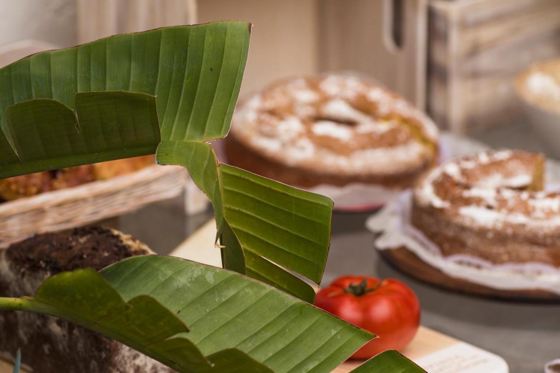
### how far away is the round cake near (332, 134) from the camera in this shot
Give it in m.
1.415

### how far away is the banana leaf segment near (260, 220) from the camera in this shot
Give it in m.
0.750

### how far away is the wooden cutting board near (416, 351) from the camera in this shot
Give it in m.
0.985

